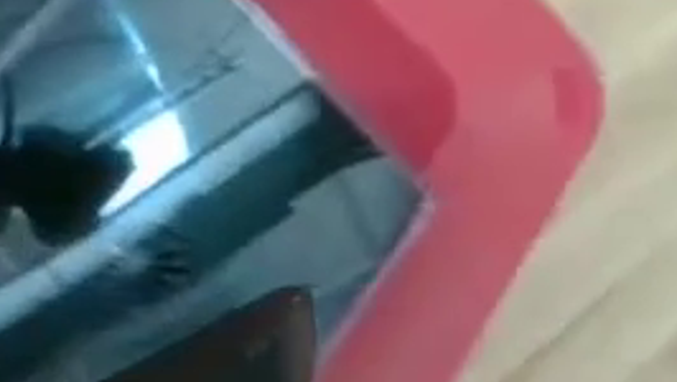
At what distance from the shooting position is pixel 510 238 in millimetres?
269

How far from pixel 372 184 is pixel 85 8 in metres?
0.103

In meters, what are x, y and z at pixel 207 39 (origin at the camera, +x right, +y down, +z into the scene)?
(-0.038, -0.045, 0.257)

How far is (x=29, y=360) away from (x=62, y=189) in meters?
0.048

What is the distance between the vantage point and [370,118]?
0.942ft

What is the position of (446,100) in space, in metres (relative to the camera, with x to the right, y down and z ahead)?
(0.041, -0.034, 0.304)

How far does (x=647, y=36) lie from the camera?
35.8 cm

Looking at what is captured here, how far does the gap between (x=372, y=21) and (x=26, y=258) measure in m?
0.130

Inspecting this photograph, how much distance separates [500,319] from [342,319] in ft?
0.282

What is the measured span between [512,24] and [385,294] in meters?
0.105

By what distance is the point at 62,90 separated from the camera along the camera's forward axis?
24.0cm

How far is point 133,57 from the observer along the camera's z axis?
0.247m

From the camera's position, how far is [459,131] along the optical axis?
0.996 feet

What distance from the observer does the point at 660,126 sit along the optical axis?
368 millimetres

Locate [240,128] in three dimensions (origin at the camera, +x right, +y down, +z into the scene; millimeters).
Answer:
(-29, -19, 263)

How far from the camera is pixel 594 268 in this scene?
358mm

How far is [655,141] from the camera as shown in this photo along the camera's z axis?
1.205ft

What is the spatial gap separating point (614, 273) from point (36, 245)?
0.241 metres
